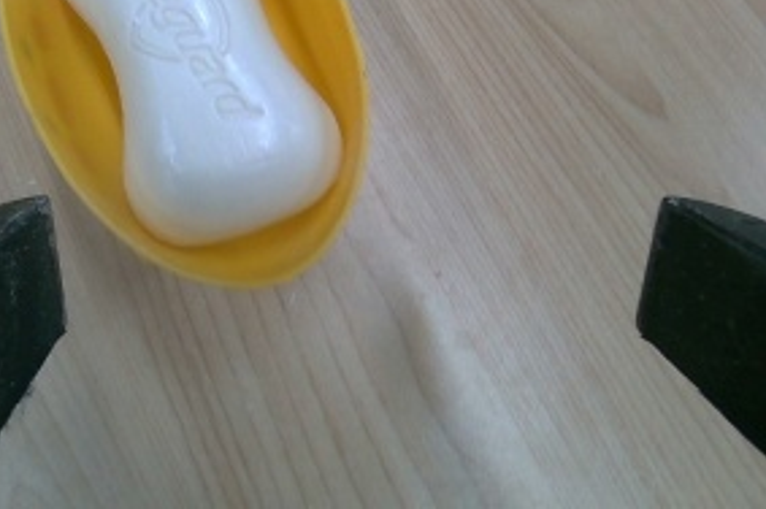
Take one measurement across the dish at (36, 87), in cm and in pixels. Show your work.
Physical size ≈ 7.8 cm
Opposite edges: (14, 74), (364, 74)
Size in the image = 364 − 14 = 350 px
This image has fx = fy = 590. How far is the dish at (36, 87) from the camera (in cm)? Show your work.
Depth = focal length × physical size ÷ size in the image = 590 × 7.8 ÷ 350 = 13.1 cm
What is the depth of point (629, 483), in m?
0.161
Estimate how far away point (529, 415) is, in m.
0.166
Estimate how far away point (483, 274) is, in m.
0.176
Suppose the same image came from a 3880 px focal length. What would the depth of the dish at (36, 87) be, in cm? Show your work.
Depth = focal length × physical size ÷ size in the image = 3880 × 7.8 ÷ 350 = 86.5 cm
